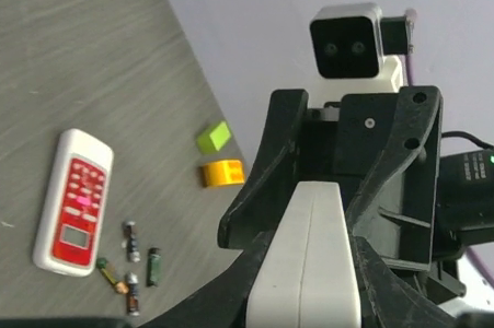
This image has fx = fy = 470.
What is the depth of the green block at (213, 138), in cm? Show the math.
True size ≈ 5.3 cm
Edge pixels: (200, 150), (228, 127)
Size in pixels = √((228 − 200)² + (150 − 127)²) = 36 px
Depth = focal length × true size / size in pixels = 470 × 5.3 / 36 = 69.2 cm
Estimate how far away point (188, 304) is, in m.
0.086
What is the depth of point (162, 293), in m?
0.530
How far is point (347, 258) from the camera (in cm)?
9.9
